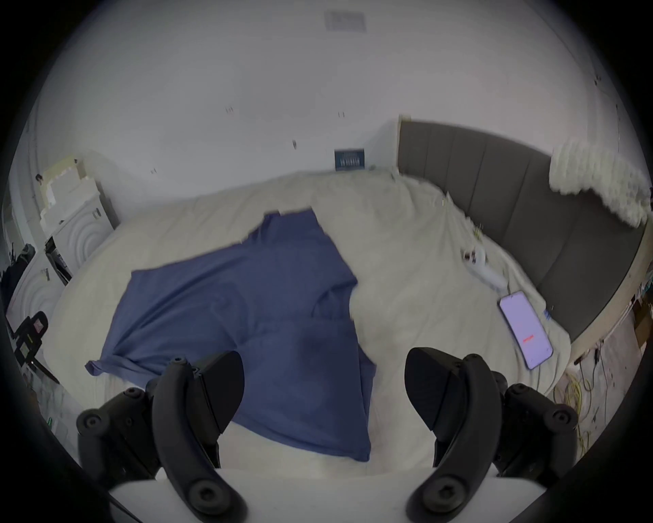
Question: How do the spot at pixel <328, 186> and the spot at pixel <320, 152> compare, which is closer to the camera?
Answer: The spot at pixel <328, 186>.

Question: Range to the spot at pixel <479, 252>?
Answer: 33.2 cm.

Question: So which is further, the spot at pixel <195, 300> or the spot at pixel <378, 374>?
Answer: The spot at pixel <195, 300>.

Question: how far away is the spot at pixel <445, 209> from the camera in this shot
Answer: 53.0 cm.

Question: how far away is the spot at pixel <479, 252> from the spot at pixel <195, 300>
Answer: 61.8 cm.

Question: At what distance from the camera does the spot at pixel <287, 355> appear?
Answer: 26.1 cm.

